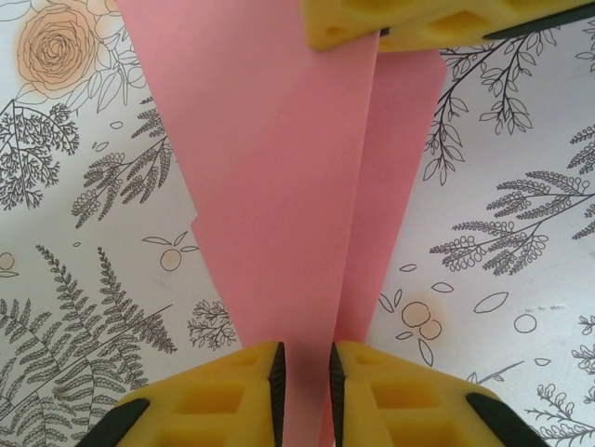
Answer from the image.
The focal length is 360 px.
[INFO] the surface at (273,412) depth estimate (centimeters): 7
[INFO] the surface at (433,406) camera depth (centimeters): 6
[INFO] distance between the surface at (433,406) and the surface at (273,412) (centimeters): 3
[INFO] the surface at (106,250) camera depth (centimeters): 14
[INFO] the surface at (64,400) depth estimate (centimeters): 14
[INFO] distance from camera to the surface at (519,32) (centimeters): 7
